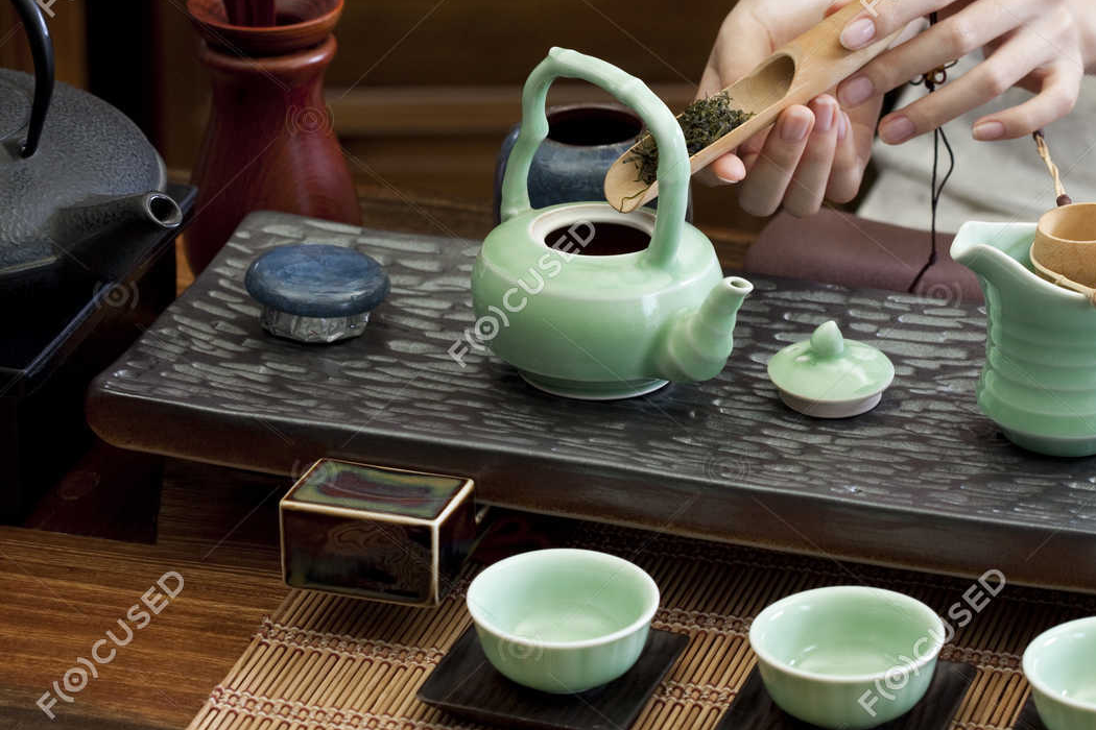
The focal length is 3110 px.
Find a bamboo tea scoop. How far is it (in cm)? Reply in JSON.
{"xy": [763, 95], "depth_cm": 132.7}
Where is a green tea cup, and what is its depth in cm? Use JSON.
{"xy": [562, 616], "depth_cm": 113.0}
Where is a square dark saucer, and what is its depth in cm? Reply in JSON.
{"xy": [547, 710], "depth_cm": 110.0}
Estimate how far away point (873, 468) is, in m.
1.182
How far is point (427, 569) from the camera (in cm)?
114.7
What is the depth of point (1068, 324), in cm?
116.3
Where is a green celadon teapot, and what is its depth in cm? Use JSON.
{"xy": [603, 266], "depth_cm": 121.6}
